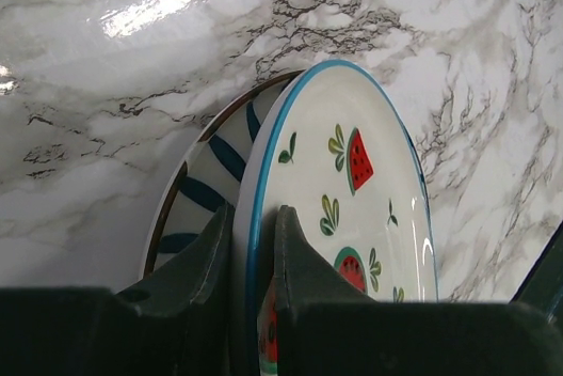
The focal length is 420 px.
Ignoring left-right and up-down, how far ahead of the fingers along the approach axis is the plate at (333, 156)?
1.7 inches.
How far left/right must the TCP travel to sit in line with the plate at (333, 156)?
Right: 1.3 inches.
